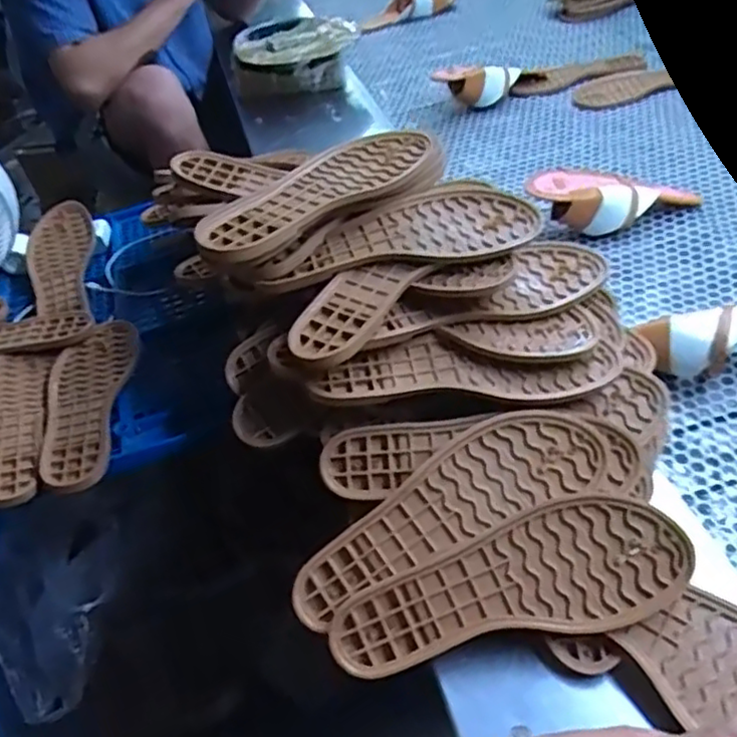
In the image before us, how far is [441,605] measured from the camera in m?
0.48

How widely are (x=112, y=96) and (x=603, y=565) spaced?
1.04 meters

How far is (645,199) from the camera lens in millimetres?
812

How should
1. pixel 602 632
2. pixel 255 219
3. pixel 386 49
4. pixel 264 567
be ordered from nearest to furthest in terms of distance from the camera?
pixel 602 632, pixel 255 219, pixel 264 567, pixel 386 49

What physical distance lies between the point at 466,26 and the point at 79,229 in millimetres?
841

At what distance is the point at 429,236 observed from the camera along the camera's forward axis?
22.69 inches

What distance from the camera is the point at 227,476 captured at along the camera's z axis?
3.251ft

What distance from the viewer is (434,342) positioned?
562mm

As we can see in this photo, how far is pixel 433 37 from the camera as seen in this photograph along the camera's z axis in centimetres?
129.6

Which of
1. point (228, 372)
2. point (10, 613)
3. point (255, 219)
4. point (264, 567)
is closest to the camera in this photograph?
point (255, 219)

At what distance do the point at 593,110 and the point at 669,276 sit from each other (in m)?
0.40

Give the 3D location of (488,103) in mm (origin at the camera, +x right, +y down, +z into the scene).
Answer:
(189, -417, 1069)

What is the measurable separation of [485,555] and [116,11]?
1.37 meters

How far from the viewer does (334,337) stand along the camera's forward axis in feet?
1.72

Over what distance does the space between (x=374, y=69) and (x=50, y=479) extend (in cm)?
95.3

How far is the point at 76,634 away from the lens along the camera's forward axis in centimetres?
86.7

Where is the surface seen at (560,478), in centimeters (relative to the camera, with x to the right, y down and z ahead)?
(14.0, 8.0, 49.3)

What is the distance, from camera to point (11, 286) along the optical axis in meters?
0.89

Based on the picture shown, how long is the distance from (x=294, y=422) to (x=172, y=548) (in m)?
0.50

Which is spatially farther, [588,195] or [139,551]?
[139,551]

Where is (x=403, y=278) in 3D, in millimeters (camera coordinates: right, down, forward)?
(29, -74, 559)

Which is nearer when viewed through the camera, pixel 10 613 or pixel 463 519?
pixel 463 519

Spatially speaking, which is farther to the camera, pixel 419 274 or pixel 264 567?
pixel 264 567
